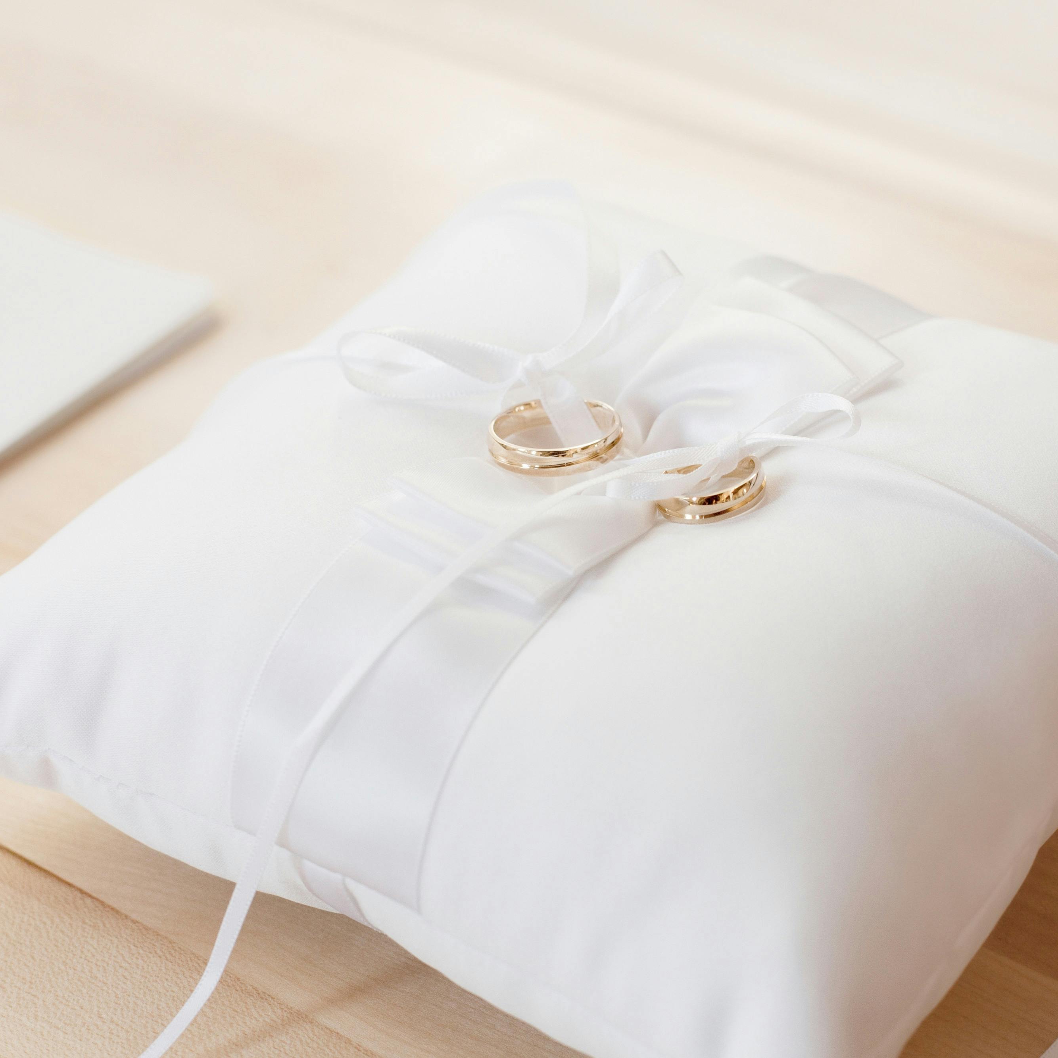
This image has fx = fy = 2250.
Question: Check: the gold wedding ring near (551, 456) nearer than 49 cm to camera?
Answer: yes

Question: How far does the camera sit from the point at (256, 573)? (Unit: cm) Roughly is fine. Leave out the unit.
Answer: 33

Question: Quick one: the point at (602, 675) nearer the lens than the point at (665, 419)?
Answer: yes

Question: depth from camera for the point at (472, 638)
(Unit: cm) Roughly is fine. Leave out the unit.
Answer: 32

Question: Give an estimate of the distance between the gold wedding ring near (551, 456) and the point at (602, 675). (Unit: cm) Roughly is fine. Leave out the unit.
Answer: 5

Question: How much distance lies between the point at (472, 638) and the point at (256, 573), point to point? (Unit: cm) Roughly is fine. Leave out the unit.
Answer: 4

